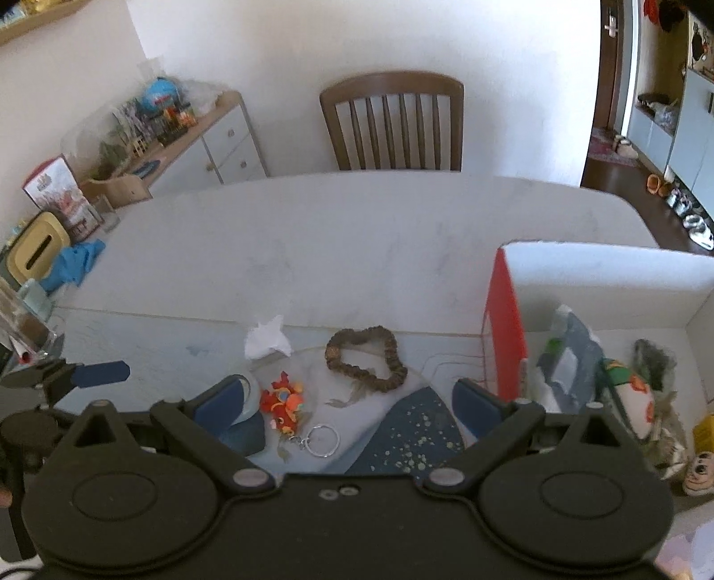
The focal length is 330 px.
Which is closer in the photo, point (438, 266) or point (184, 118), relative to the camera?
point (438, 266)

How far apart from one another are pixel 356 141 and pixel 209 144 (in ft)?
1.62

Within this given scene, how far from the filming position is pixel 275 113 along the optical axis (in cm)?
107.3

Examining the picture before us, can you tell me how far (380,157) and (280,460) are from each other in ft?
3.55

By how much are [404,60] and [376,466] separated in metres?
1.11

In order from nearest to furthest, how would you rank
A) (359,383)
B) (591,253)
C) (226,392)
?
1. (226,392)
2. (591,253)
3. (359,383)

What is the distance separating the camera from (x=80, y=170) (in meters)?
0.65

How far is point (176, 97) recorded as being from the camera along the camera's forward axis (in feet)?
2.98

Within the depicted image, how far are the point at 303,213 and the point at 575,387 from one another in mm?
410

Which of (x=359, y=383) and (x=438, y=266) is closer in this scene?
(x=359, y=383)

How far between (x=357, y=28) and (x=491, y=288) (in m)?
1.02

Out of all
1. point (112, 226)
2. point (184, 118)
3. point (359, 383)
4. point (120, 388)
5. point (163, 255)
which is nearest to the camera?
point (359, 383)

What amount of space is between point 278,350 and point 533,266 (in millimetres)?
239

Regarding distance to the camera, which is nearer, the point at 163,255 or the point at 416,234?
the point at 416,234

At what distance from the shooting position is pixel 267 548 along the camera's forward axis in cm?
3.8

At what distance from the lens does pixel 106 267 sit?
51.6 cm

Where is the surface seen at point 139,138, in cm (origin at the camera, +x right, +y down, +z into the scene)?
(-71.4, -56.2, 85.3)

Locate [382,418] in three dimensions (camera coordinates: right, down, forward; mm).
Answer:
(27, 98, 271)

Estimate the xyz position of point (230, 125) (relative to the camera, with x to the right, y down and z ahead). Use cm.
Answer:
(-41.8, -62.1, 97.8)

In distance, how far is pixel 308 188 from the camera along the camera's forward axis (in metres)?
0.51

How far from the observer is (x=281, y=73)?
0.94 meters

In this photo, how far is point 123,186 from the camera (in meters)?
0.64

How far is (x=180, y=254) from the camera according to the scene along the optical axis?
1.560ft
